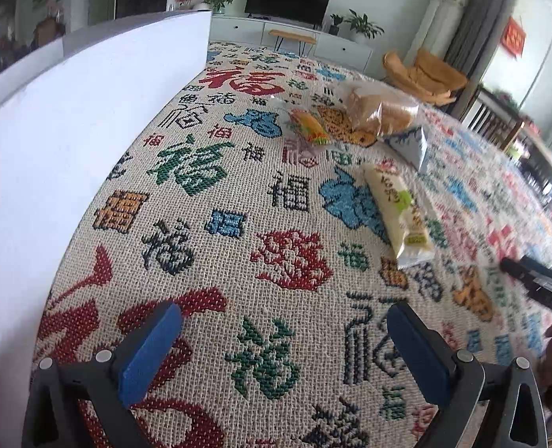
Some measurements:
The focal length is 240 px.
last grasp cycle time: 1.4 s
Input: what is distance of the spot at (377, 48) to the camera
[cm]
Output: 201.4 cm
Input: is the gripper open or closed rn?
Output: The gripper is open.
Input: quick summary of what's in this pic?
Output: A gripper with blue pads is over a surface covered in woven fabric with colorful Chinese characters, with a few packaged items on it and a room with chairs and plants behind.
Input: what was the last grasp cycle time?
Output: The last grasp cycle took 1.4 s.
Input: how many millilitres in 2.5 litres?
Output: 2.5 litres is 2500 millilitres.
